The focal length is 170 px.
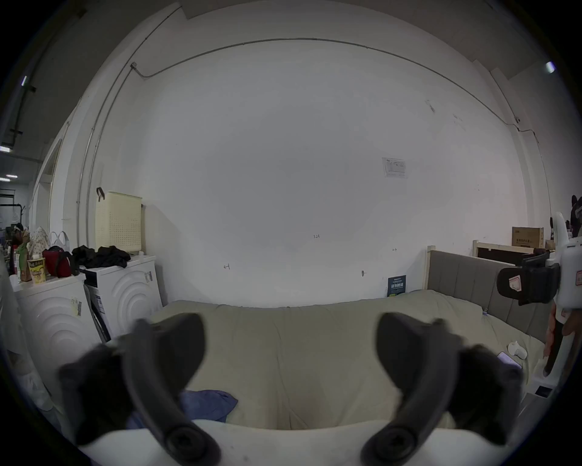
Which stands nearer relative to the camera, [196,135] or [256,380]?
[256,380]

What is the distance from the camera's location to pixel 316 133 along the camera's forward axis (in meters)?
1.131

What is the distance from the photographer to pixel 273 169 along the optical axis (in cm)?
113.9

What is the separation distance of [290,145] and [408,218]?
1059mm

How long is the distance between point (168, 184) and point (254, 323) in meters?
1.243

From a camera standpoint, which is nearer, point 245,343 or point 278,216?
point 245,343

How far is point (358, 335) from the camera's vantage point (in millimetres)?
679

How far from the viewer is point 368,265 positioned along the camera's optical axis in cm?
115.3

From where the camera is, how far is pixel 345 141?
113.3cm

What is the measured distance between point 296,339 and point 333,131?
136.8 cm

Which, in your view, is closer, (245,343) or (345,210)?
(245,343)

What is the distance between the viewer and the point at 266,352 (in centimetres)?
60.5

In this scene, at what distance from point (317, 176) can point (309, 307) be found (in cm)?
88.3

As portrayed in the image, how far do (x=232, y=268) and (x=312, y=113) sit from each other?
1.323 metres

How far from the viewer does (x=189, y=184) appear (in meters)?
1.147

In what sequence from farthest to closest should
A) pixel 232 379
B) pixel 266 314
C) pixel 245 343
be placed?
pixel 266 314 > pixel 245 343 > pixel 232 379

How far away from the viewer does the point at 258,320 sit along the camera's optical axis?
88.9 cm

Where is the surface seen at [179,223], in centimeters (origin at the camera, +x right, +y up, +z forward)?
(-86.4, 7.9, 115.6)

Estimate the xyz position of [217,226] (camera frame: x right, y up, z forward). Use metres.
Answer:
(-0.523, 0.051, 1.154)

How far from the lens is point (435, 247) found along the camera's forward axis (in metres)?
1.135

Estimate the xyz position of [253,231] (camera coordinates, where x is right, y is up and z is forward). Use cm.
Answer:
(-25.7, 1.5, 115.2)

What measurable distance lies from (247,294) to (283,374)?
741mm

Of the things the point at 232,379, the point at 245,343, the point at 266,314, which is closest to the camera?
the point at 232,379
